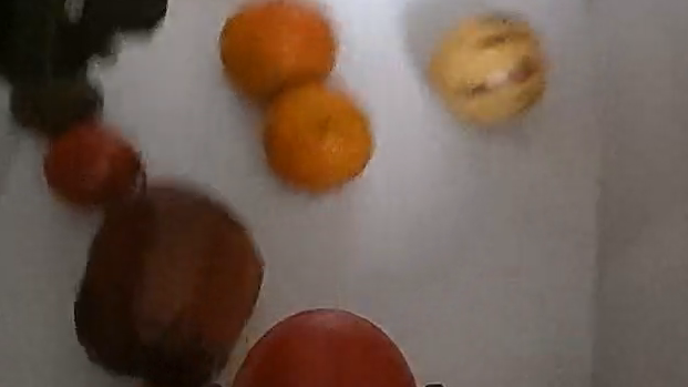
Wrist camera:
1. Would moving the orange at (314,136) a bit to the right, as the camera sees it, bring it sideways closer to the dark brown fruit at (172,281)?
no
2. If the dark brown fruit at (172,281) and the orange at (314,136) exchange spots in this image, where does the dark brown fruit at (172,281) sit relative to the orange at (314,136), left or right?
right
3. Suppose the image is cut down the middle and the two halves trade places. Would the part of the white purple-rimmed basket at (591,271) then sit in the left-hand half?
yes
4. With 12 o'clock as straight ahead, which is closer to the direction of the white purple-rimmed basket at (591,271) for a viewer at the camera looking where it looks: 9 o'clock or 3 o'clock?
3 o'clock
